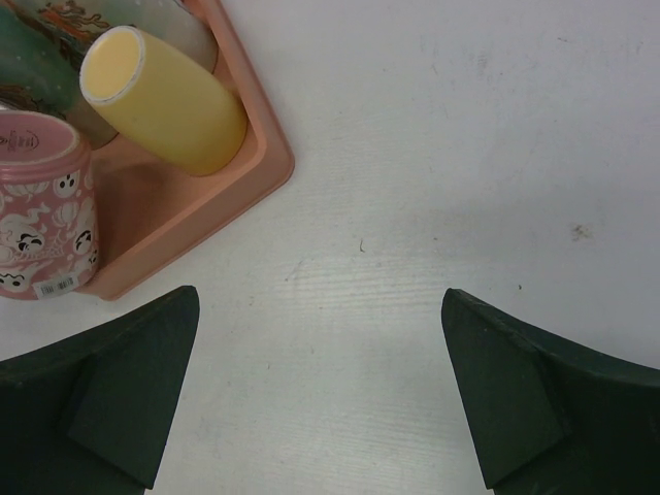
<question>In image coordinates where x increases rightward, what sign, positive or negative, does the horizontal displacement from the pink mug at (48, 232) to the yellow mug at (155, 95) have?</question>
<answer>Positive.</answer>
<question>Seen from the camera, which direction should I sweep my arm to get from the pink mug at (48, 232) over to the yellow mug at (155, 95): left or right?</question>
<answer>Right.</answer>
